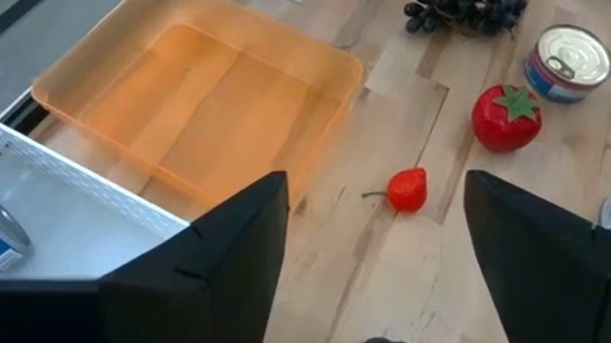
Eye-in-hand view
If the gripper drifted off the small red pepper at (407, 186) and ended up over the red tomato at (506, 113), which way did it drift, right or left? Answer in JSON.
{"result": "right"}
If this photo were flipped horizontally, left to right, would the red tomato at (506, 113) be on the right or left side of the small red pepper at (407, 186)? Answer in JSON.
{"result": "left"}
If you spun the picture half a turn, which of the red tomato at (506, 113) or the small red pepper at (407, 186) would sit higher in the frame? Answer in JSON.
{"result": "the small red pepper"}
